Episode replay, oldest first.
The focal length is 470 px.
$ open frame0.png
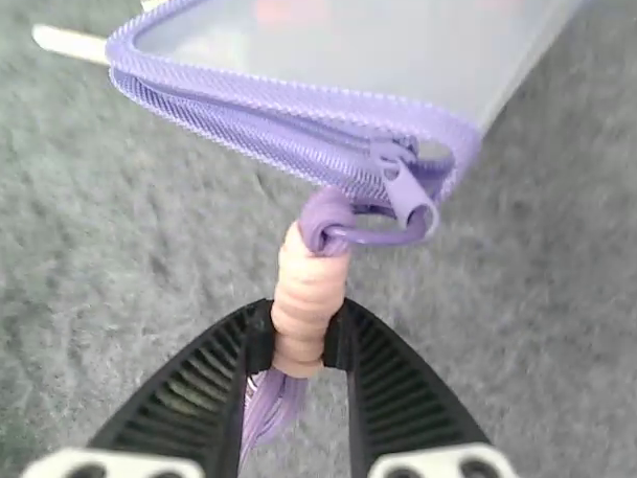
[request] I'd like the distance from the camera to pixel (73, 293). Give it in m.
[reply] 0.271 m
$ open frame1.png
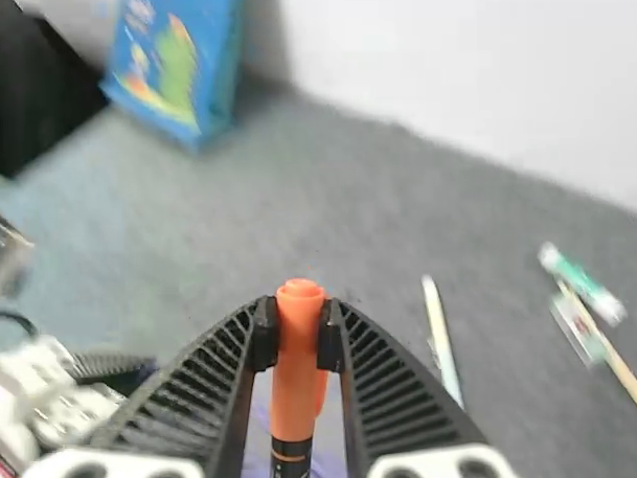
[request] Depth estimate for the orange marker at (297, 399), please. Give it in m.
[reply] 0.139 m
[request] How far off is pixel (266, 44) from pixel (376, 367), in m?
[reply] 0.681 m
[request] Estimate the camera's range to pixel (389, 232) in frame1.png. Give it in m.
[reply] 0.530 m
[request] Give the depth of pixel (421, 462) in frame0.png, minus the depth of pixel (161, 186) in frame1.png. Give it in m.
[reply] -0.574 m
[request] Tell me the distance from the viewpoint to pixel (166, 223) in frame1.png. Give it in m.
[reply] 0.599 m
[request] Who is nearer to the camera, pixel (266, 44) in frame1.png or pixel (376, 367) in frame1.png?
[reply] pixel (376, 367) in frame1.png
